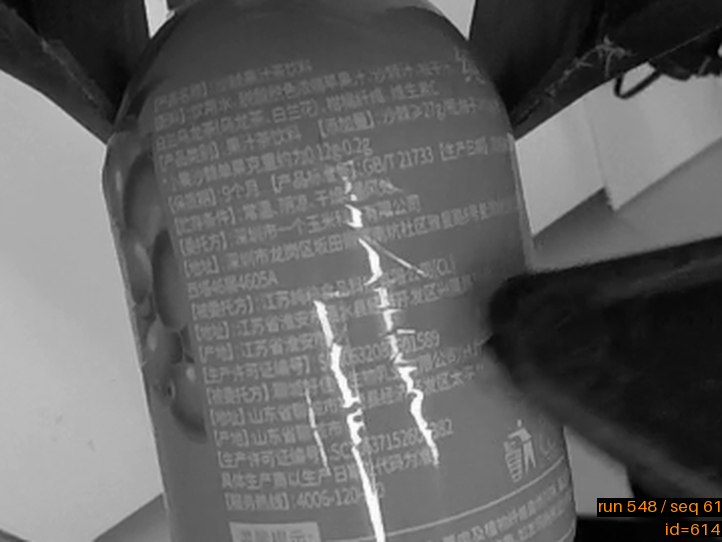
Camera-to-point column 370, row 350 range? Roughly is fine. That's 10 cm.
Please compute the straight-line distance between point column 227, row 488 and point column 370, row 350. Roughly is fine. Looks like 3 cm.
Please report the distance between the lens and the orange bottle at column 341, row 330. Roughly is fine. It's about 10 cm away.
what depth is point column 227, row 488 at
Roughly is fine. Roughly 11 cm from the viewpoint.
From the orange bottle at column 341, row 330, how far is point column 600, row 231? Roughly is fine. I get 80 cm.
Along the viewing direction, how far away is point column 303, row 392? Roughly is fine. I'd say 10 cm.
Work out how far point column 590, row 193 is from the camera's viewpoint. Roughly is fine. I'd say 83 cm.
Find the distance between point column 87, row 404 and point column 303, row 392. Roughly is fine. Roughly 64 cm.
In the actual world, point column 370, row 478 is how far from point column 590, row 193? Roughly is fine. It comes to 77 cm.
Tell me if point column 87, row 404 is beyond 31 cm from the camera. Yes
